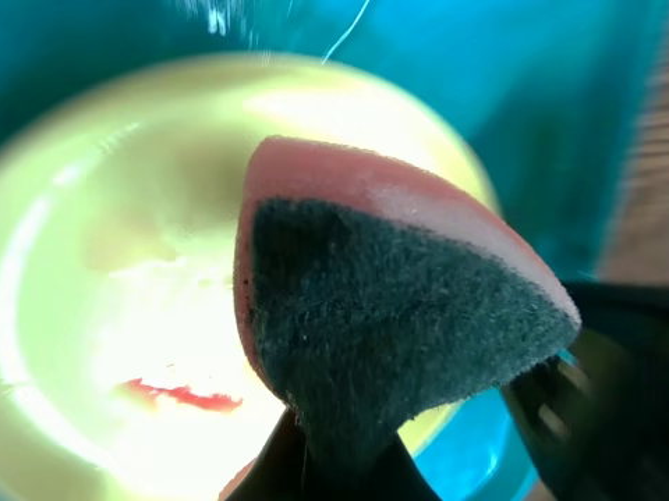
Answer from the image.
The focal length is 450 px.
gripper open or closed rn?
closed on something
From the camera, how far is the point at 170,347? Round it. Tell me briefly.
It's about 0.16m away.
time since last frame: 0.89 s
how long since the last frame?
0.89 s
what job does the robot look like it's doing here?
It looks like it's cleaning a red smear off a dish.
If I'm looking through this camera, how far away is the point at 407,78? Round it. Tell me briefly.
The point at 407,78 sits about 0.15m away.
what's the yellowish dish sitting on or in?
The dish is on or in something bright blue, maybe a tray.
